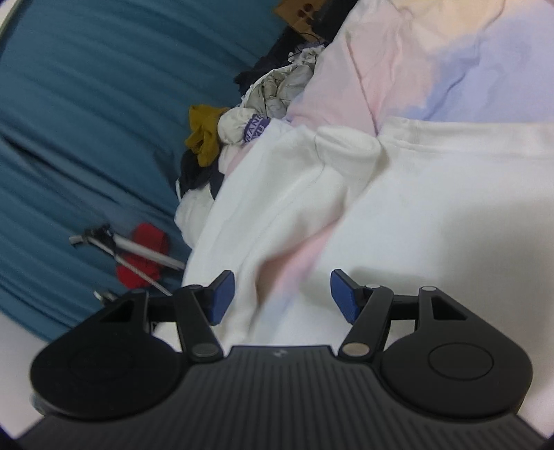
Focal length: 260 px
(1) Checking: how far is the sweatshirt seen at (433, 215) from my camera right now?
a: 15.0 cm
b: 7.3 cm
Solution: a: 15.0 cm
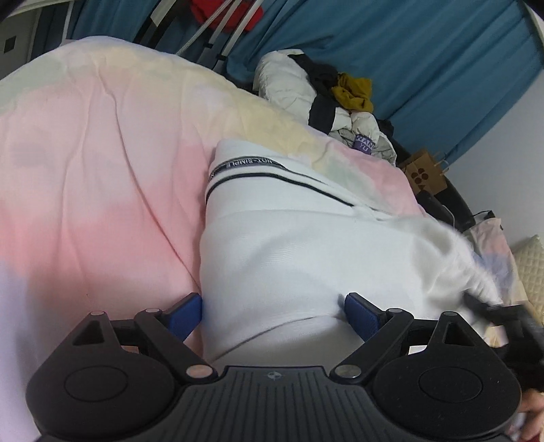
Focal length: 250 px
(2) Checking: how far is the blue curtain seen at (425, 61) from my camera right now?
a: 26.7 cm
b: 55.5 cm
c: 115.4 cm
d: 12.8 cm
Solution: c: 115.4 cm
